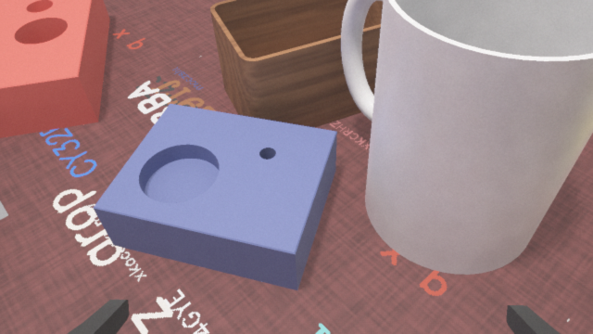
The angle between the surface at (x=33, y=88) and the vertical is 1 deg.
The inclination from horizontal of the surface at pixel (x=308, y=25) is 90 deg.
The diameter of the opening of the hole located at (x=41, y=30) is 3.1 centimetres.
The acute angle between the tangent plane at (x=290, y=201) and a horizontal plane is 0 deg.
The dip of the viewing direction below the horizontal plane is 46 deg.
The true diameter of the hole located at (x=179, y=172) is 3.5 centimetres.
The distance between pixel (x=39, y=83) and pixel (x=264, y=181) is 14.2 centimetres.
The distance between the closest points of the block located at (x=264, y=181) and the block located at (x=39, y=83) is 5.5 centimetres.
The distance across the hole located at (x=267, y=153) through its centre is 0.8 centimetres.
